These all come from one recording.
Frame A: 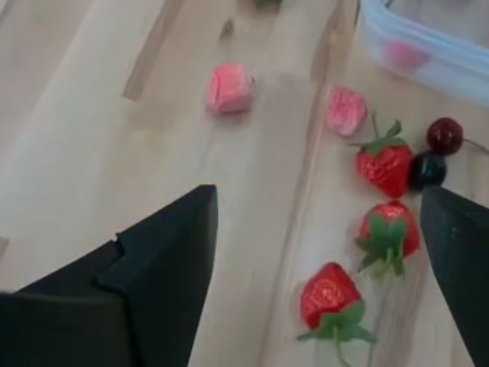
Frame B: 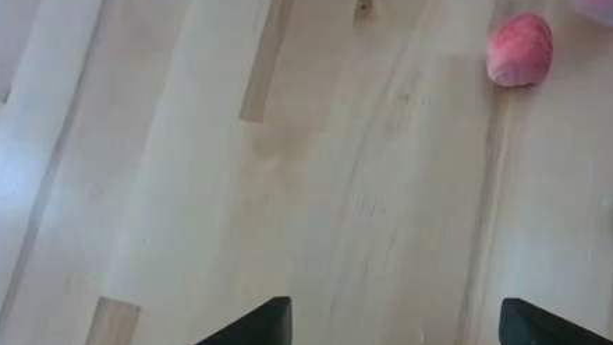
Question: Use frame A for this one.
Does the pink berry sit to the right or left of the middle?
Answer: right

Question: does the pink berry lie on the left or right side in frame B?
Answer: right

